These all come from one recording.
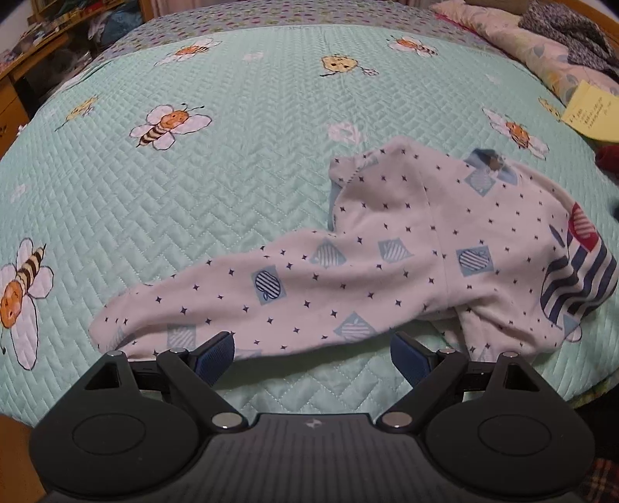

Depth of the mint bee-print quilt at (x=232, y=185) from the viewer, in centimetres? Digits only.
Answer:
28.9
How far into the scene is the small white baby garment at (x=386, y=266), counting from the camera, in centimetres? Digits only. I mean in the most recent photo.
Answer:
20.7
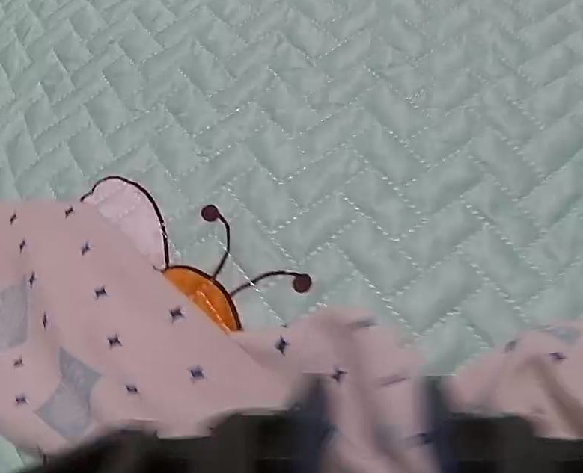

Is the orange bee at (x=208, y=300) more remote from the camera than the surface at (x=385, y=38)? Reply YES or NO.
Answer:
NO
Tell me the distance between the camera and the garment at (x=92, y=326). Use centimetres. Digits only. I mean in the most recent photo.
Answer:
18.4
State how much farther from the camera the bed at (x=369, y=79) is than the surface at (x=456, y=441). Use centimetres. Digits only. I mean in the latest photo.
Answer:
13.4
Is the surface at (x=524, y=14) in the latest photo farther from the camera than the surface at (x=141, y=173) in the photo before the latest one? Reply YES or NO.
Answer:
NO
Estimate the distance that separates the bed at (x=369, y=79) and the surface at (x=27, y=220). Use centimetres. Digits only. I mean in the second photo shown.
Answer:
15.6
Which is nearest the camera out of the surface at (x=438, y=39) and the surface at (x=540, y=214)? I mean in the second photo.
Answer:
surface at (x=540, y=214)
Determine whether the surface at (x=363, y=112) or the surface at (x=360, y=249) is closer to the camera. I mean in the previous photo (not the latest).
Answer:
surface at (x=360, y=249)
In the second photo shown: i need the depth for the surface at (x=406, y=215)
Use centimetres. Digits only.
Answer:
19.4
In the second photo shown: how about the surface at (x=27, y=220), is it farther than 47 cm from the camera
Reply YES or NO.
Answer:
NO
